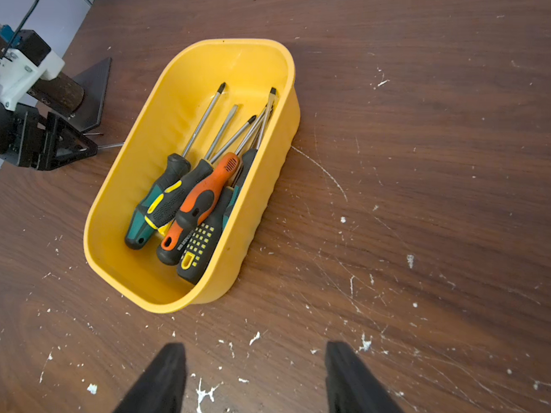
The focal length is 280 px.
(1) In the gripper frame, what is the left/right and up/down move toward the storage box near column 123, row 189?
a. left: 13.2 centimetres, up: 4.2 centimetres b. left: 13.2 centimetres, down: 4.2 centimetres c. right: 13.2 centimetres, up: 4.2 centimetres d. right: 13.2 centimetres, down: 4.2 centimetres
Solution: b.
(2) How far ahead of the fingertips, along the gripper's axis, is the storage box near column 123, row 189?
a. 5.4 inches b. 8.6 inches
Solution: b.
